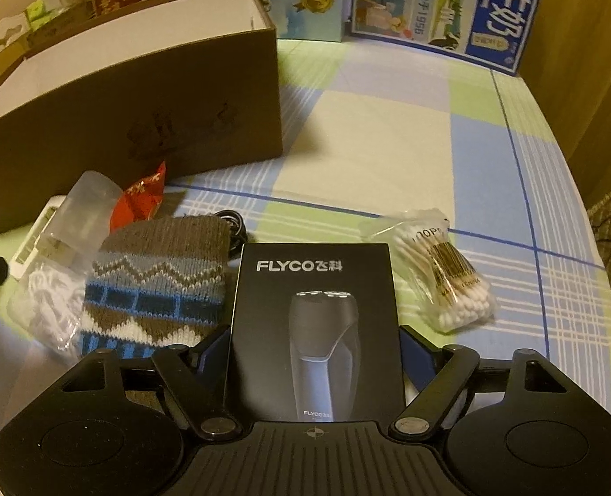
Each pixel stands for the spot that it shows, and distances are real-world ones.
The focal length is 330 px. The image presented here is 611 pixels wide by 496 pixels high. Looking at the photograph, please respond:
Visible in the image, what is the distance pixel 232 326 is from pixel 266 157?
18.1cm

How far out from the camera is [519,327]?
7.37 inches

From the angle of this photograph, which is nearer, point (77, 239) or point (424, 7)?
point (77, 239)

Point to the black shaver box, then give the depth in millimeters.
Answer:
(316, 321), 132 millimeters

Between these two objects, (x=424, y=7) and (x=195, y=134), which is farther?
(x=424, y=7)

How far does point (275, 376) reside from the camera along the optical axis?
0.394 feet

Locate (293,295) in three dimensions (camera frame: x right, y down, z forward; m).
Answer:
(-0.005, 0.020, 0.140)

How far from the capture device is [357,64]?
0.39 m

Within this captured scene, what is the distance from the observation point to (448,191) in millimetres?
256

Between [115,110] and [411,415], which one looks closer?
[411,415]

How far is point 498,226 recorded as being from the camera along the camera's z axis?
0.23 meters

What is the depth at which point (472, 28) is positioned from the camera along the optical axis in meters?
0.37

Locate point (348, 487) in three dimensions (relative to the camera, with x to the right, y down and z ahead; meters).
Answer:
(0.006, 0.037, 0.041)

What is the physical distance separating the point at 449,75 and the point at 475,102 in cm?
7.0

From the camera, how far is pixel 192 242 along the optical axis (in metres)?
0.17

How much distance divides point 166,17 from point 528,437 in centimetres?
49.1

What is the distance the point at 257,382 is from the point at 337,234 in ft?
0.45

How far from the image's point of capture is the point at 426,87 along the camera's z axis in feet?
1.17
